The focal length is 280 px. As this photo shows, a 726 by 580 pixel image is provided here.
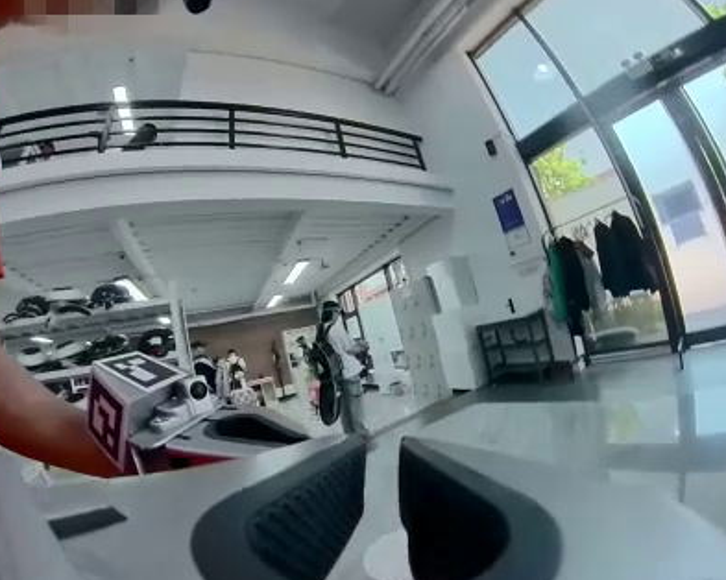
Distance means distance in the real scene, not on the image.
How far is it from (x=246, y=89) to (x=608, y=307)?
16.246 feet

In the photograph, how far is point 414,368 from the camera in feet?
13.464

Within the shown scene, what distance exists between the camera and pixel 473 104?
310.9cm

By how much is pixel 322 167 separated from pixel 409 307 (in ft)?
7.677

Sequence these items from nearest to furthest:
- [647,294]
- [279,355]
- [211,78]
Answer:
[647,294]
[211,78]
[279,355]

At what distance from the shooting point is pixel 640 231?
6.476ft

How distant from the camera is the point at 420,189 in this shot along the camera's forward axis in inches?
134.04

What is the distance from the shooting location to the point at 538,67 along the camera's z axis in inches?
99.42

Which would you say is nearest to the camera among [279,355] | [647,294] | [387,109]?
[647,294]

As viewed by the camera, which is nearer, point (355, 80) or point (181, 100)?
point (181, 100)

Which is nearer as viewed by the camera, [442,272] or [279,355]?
[442,272]

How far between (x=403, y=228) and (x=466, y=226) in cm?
119.2

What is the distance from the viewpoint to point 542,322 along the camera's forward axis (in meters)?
2.652

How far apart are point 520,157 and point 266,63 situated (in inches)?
142.48

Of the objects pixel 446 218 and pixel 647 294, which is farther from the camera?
pixel 446 218

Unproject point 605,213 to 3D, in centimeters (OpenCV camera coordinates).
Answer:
(254.6, -83.4, 228.6)

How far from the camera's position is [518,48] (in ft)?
8.772

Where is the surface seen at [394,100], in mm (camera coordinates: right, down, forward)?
(463, -3117, 4063)

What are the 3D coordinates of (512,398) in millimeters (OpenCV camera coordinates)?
(1394, 1026, 2303)

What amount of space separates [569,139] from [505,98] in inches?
42.74

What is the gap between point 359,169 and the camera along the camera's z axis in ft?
9.729

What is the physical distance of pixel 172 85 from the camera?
268.7cm

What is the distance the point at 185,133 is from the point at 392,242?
3.416 meters
